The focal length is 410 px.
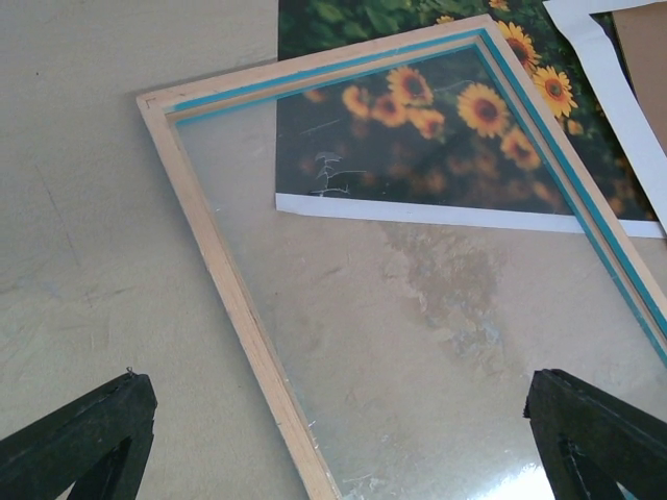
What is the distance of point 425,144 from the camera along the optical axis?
13.91 inches

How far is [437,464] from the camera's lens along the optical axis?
0.28m

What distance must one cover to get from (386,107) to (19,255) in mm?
293

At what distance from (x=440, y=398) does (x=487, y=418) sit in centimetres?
4.0

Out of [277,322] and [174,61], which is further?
[174,61]

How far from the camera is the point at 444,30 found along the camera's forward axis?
0.37 m

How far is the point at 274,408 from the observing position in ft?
0.81

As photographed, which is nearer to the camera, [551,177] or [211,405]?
[211,405]

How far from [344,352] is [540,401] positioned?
0.20 meters

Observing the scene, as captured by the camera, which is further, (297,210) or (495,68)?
(495,68)

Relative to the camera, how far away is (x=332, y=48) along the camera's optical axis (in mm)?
359

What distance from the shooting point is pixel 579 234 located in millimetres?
367

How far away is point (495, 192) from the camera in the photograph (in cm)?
35.8

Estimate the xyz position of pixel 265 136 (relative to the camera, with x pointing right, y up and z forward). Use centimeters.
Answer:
(-5.4, 8.9, 31.7)

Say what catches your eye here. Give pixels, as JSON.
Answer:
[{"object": "clear pane", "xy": [438, 115]}]

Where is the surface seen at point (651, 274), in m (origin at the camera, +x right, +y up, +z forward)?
(0.295, -0.022, 0.375)

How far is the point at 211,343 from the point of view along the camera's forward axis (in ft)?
0.87

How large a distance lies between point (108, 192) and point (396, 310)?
220mm
